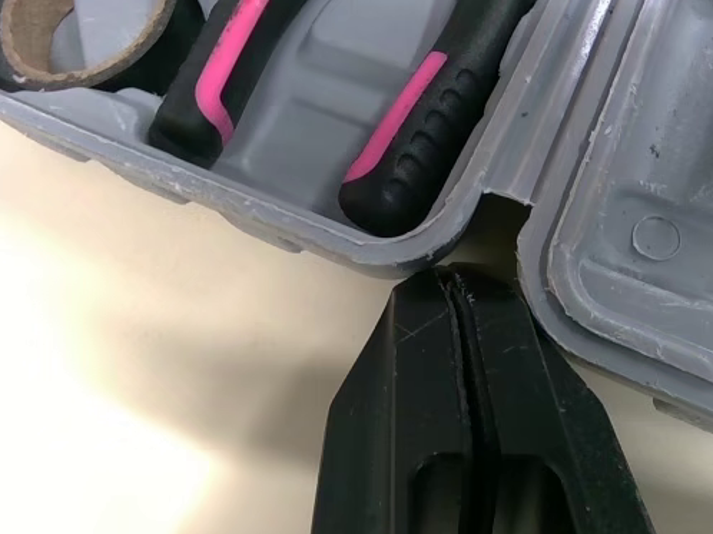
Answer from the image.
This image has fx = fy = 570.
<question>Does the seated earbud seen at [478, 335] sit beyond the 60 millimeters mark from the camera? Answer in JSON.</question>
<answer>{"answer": null}</answer>
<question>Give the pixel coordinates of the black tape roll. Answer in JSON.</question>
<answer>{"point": [78, 6]}</answer>
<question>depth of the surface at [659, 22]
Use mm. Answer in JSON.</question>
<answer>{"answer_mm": 95}</answer>
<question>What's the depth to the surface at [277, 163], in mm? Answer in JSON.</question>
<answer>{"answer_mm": 109}</answer>
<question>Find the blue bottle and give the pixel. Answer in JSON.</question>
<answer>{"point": null}</answer>
